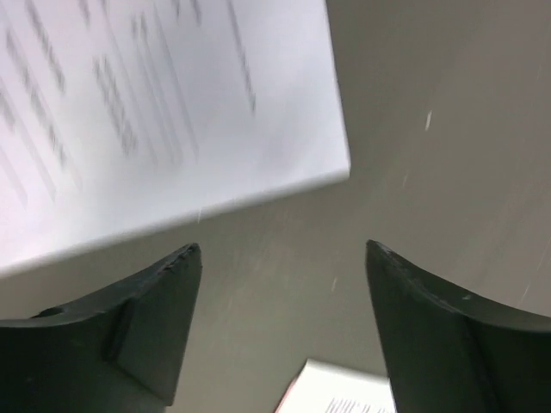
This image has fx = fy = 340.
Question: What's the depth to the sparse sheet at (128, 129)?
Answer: 17.0 cm

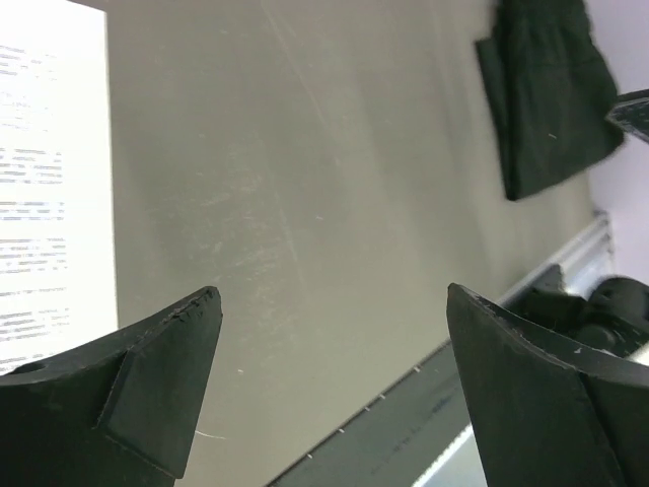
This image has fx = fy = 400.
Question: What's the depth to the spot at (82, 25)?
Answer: 23.8 cm

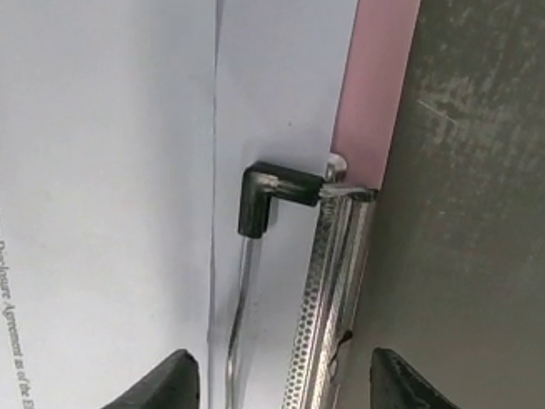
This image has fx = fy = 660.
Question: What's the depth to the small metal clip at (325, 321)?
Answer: 15.6 cm

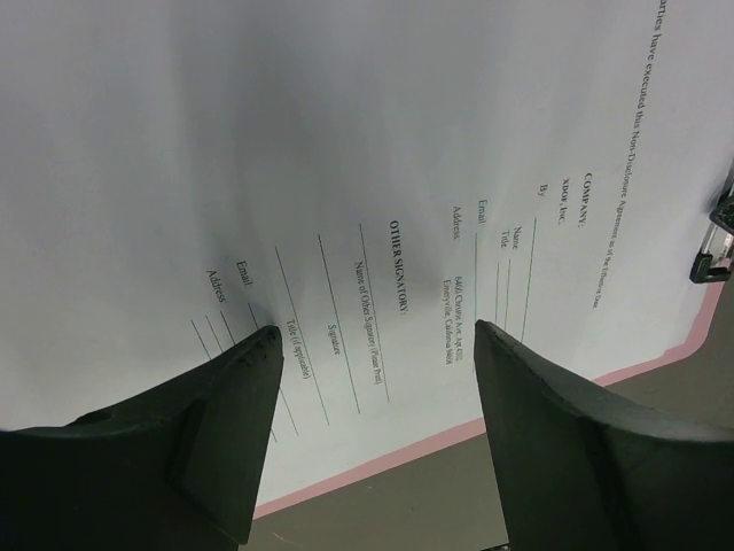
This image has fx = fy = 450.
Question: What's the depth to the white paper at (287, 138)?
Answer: 11.6 cm

